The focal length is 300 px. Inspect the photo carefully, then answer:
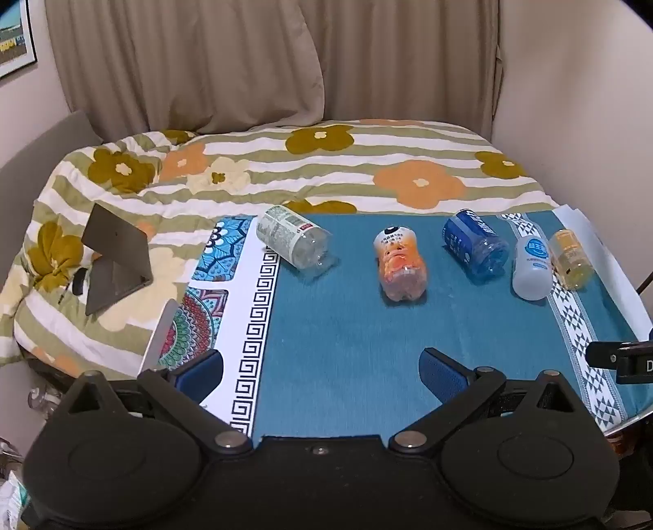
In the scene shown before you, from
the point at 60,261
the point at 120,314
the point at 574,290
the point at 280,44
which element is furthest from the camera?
the point at 280,44

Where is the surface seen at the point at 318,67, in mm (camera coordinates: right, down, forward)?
(-8, -918, 1058)

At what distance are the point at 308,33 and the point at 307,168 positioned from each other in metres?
0.646

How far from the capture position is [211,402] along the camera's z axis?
0.985ft

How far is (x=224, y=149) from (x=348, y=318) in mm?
1041

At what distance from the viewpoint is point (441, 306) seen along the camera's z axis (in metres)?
0.363

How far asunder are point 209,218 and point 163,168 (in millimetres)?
540

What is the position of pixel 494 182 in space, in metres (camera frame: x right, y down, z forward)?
(0.579, -0.336, 0.860)

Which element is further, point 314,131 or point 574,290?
point 314,131

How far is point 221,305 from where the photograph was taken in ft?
1.274

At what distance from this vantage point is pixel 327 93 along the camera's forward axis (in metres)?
1.271

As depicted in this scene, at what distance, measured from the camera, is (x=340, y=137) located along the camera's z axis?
1080 mm

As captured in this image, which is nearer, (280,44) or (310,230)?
(310,230)

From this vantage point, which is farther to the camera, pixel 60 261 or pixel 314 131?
pixel 314 131

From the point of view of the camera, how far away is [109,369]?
0.602 m

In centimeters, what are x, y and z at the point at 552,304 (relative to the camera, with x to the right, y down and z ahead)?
(33.3, 3.2, 34.4)

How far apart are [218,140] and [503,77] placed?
1.371 meters

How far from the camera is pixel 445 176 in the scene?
900mm

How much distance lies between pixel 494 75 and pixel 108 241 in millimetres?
1691

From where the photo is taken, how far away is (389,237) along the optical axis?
374mm

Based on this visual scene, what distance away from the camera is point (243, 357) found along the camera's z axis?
336 mm

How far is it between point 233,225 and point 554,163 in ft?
3.931

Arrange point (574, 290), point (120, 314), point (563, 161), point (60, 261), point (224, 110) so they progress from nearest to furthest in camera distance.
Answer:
1. point (574, 290)
2. point (120, 314)
3. point (60, 261)
4. point (563, 161)
5. point (224, 110)
